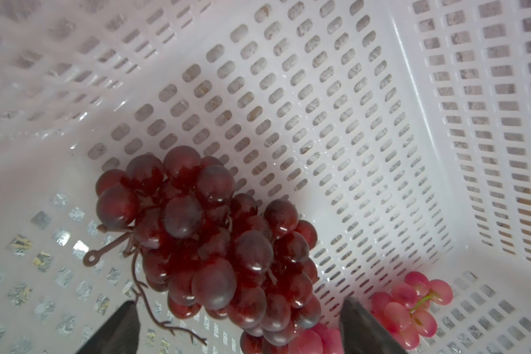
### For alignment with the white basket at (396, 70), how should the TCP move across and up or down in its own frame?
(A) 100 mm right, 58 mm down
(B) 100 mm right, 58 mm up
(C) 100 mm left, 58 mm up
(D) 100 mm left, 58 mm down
B

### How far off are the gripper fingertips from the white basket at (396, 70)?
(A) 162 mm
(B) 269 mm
A

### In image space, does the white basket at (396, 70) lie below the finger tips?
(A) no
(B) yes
A

